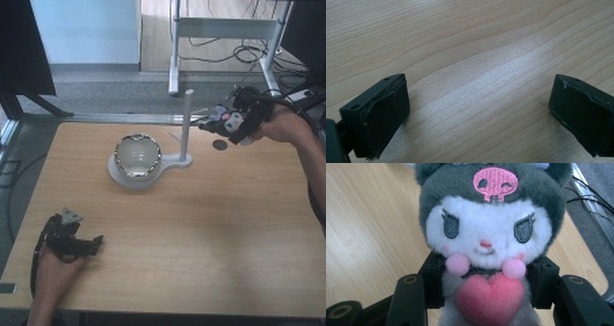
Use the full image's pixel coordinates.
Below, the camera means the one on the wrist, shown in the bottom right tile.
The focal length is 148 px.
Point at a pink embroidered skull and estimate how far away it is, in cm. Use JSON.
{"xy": [495, 181], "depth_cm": 6.4}
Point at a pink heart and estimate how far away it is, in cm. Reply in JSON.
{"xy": [489, 298], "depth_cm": 6.6}
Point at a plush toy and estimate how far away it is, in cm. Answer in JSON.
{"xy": [486, 234], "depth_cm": 6.8}
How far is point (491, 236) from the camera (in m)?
0.068
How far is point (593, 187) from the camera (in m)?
1.014
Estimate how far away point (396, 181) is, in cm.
30.1
